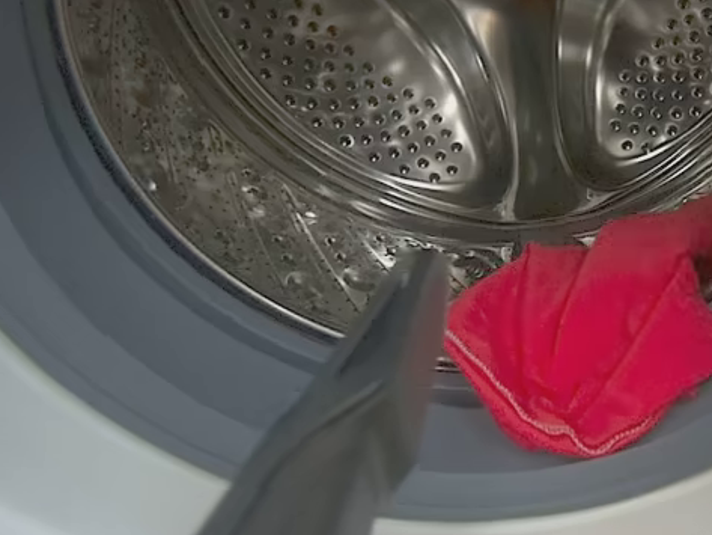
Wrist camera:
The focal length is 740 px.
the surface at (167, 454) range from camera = 30.8 cm
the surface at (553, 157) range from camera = 57.2 cm
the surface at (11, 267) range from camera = 26.3 cm
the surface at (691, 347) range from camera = 26.9 cm
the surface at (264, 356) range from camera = 33.9 cm
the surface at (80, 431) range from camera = 30.5 cm
